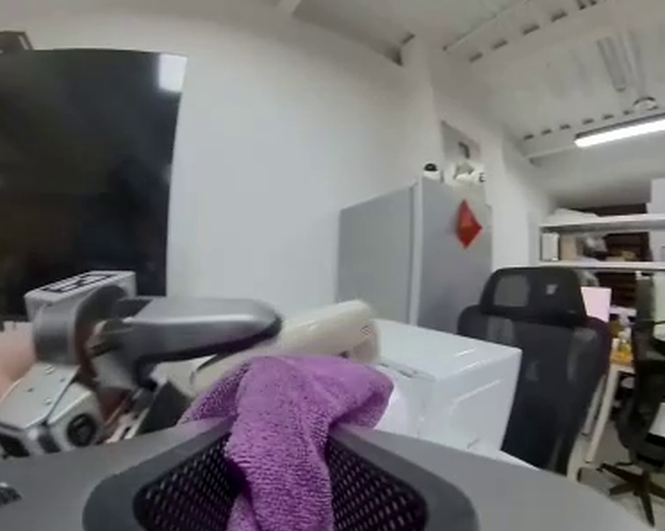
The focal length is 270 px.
Input: camera to point [88, 300] distance pls
(in cm) Round it.
Output: 11
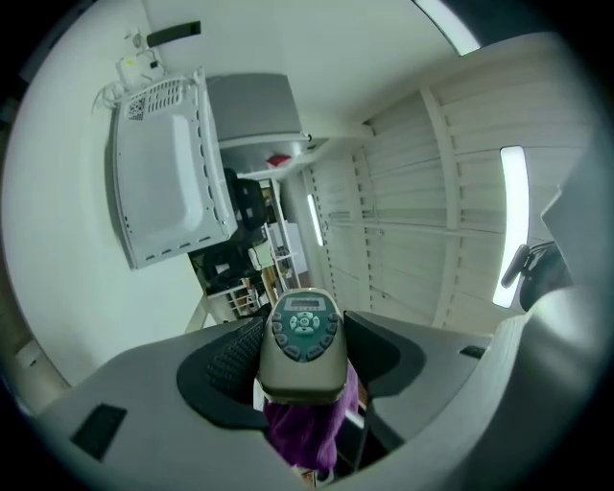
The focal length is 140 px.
Input: camera to the remote control @ [305, 340] distance pls
(in cm) Round it.
Output: 8
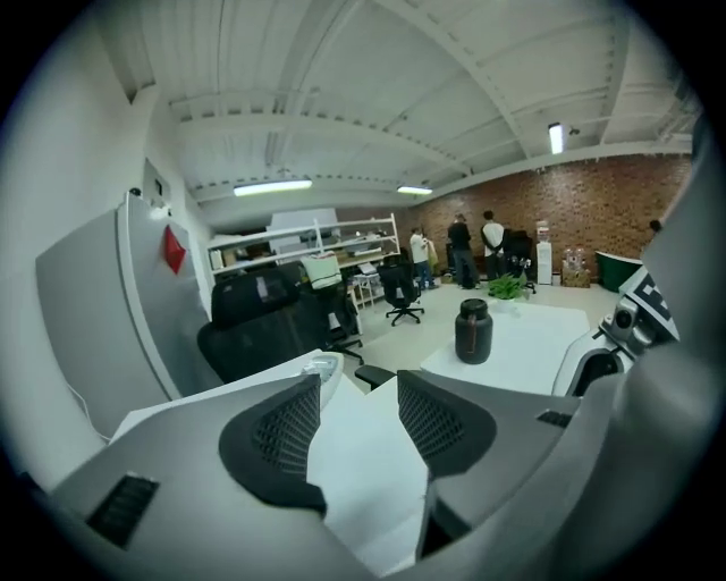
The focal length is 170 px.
Input: camera to the remote @ [322, 365] distance pls
(in cm) Round it.
Output: 28
